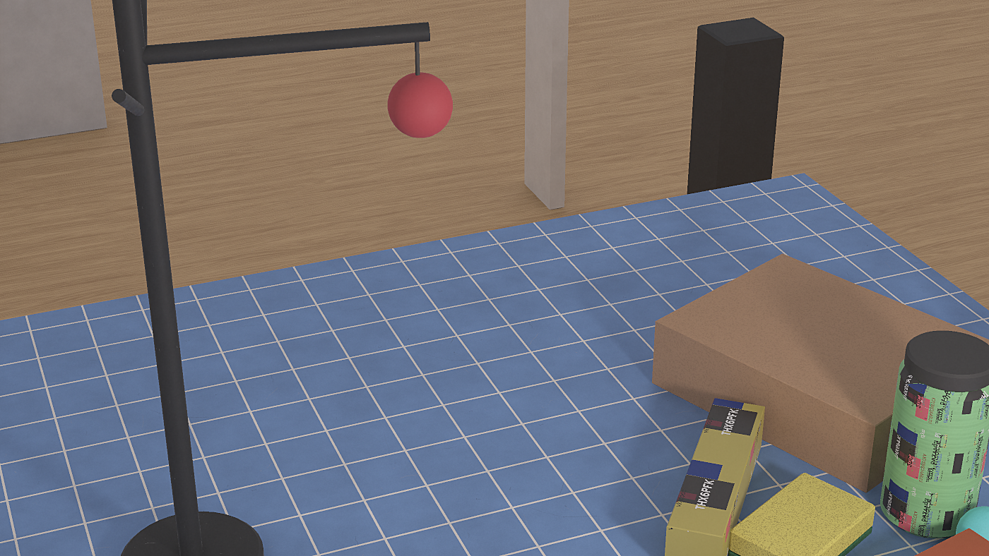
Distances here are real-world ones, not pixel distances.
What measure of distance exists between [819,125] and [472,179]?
2.973 feet

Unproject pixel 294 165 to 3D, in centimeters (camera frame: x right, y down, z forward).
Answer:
(-46.8, -26.4, 372.9)

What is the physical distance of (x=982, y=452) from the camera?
1.189 meters

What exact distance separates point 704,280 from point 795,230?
0.153 m

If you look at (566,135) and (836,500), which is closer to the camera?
(836,500)

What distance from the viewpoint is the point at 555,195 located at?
3.503m

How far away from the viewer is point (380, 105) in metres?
4.046

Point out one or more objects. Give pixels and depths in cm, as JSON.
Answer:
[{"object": "sponge", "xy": [804, 522], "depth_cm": 119.7}, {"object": "box", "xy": [797, 361], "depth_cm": 132.4}]

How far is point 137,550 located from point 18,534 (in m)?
0.108

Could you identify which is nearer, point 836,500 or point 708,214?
point 836,500

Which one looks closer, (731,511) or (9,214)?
(731,511)

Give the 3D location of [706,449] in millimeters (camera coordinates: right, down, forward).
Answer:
(167, 135, 1257)

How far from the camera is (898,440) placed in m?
1.199

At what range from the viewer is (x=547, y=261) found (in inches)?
63.64

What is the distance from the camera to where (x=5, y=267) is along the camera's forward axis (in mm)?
3293

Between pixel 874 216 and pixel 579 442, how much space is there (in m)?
2.300

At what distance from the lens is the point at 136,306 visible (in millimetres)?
1537

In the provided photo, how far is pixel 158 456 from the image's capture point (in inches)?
51.90
